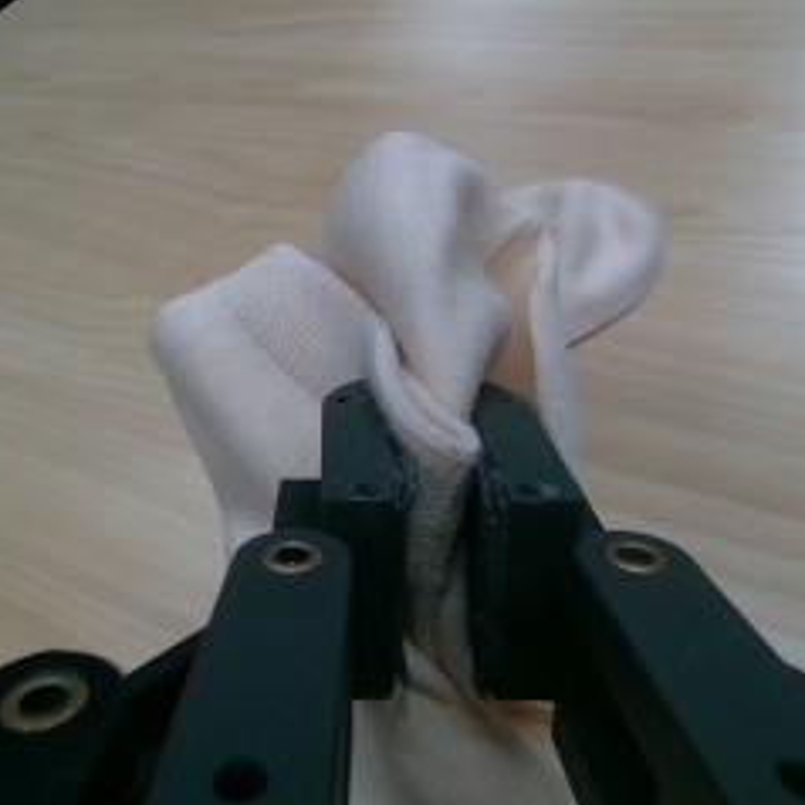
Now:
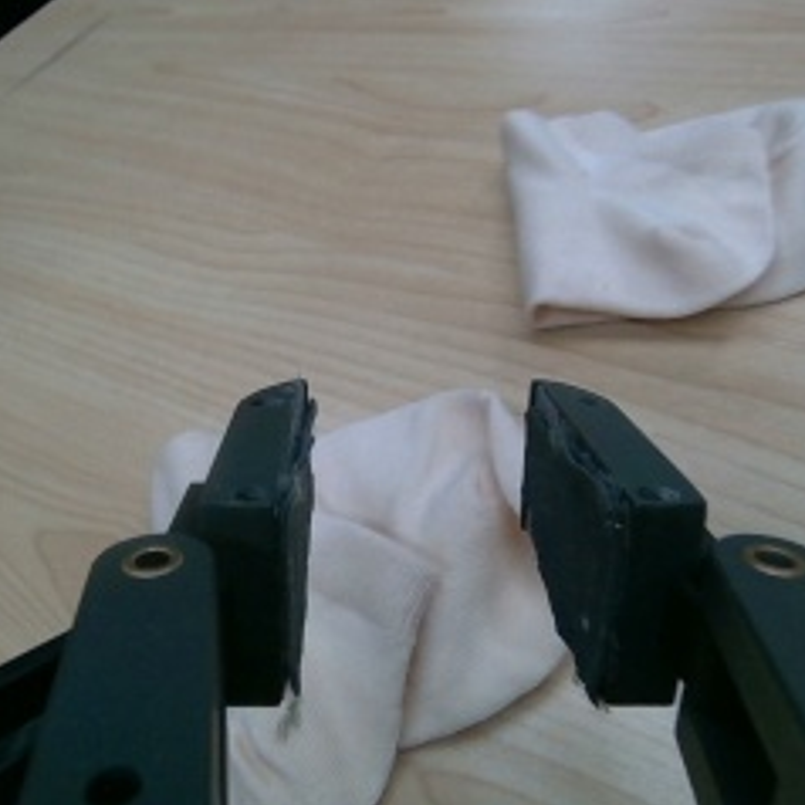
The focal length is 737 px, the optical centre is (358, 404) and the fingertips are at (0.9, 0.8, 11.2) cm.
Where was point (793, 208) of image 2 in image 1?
[560, 274]
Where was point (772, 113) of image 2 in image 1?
[552, 191]
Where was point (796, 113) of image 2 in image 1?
[569, 192]
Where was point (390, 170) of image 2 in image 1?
[241, 238]
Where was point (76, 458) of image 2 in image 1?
out of view
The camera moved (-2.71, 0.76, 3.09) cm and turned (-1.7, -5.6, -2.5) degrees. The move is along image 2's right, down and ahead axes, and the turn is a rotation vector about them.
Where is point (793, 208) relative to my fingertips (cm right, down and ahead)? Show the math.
In image 1: (560, 274)
Lens distortion: small
Corrected for the turn = (560, 274) rotated by (1.7, 5.6, 2.5) degrees = (647, 258)
Shift in x = 647 - 793 = -146 px
Pixels from centre = 647 - 358 = 289 px
Depth = (focal length * move right - pixels from centre * move ahead) / shift = (737 * (-2.71) - 289 * 3.09) / (-146) = (-1997.27 - 893.01) / (-146) = -2890.28 / (-146) = 19.8 cm
Right of the camera = (x - centre x) * depth / focal length = (793 - 358) * 19.8 / 737 = 11.7 cm
Down from the camera = (y - centre y) * depth / focal length = (208 - 404) * 19.8 / 737 = -5.3 cm
From the fingertips = (right, down, depth) - fingertips = (11.7, -5.3, 19.8) - (0.9, 0.8, 11.2) = (10.8, -6.1, 8.6) cm
Would the fingertips close on that exact spot? no
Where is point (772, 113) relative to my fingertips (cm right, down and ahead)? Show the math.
In image 1: (552, 191)
Lens distortion: small
Corrected for the turn = (552, 191) rotated by (1.7, 5.6, 2.5) degrees = (644, 170)
Shift in x = 644 - 772 = -128 px
Pixels from centre = 644 - 358 = 286 px
Depth = (focal length * move right - pixels from centre * move ahead) / shift = (737 * (-2.71) - 286 * 3.09) / (-128) = (-1997.27 - 883.74) / (-128) = -2881.01 / (-128) = 22.5 cm
Right of the camera: about 12.8 cm
Down from the camera: about -9.0 cm
From the fingertips = (right, down, depth) - fingertips = (12.8, -9.0, 22.5) - (0.9, 0.8, 11.2) = (11.9, -9.8, 11.3) cm
Would the fingertips close on that exact spot? no
